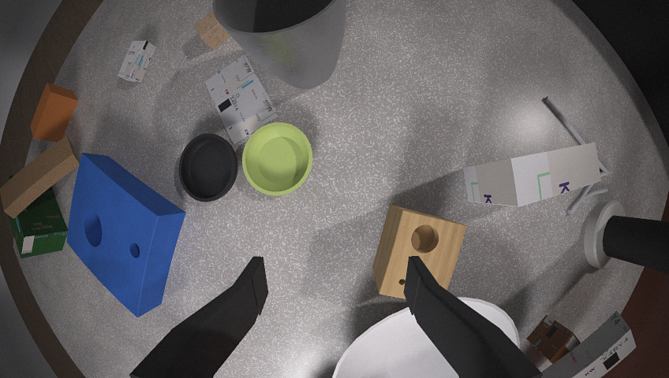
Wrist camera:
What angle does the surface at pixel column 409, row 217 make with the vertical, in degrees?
90°

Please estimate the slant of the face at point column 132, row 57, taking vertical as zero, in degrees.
90°

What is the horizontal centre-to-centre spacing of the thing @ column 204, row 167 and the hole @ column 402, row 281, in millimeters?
194 millimeters

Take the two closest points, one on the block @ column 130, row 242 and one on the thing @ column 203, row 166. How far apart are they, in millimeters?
25 millimeters

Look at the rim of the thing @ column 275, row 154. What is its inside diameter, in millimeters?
59 millimeters

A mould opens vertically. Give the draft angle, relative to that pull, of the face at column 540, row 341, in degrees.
0°

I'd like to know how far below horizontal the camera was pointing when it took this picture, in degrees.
86°

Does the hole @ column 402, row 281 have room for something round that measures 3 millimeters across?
yes

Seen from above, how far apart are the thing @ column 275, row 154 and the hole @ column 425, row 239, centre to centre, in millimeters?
131 millimeters

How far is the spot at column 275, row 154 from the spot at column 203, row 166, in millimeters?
79 millimeters

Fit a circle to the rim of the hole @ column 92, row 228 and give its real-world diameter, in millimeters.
44 millimeters

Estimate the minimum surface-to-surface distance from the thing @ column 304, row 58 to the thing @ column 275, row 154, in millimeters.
36 millimeters

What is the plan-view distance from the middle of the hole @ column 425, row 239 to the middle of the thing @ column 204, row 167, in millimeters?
197 millimeters

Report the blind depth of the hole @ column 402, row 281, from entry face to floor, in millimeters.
5 millimeters

